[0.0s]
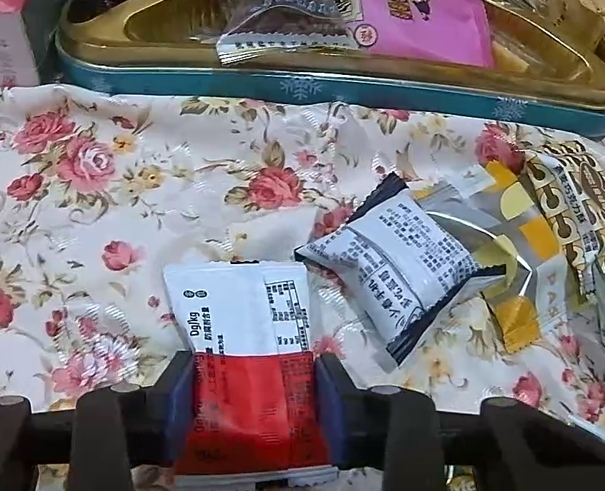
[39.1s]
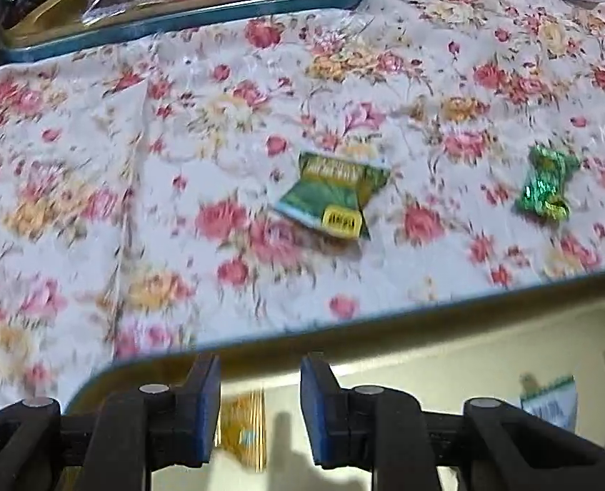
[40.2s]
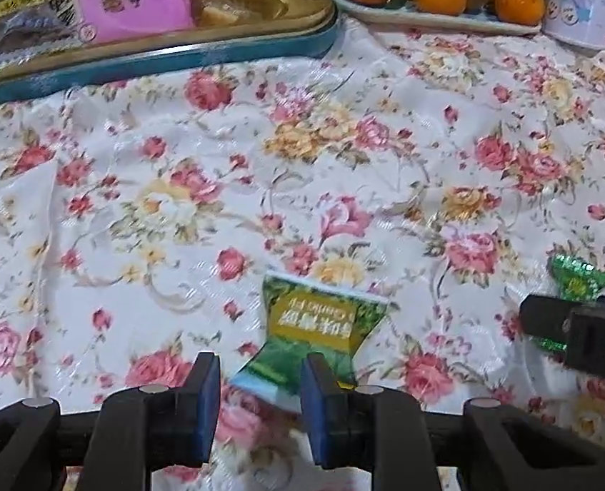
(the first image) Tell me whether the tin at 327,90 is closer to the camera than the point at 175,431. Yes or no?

no

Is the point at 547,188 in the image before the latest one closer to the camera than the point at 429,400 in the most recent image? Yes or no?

no

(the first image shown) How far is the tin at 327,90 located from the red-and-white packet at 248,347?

120 mm

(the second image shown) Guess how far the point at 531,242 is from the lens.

282 mm

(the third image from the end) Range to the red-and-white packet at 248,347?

156 mm

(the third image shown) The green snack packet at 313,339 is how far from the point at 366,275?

58 mm

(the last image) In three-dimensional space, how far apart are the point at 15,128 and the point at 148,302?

132 mm

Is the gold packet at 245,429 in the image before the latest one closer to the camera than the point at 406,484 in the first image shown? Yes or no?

no

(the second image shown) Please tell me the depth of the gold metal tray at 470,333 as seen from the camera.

246 mm

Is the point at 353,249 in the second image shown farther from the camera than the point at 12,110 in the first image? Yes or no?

yes

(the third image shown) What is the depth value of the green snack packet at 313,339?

195 mm

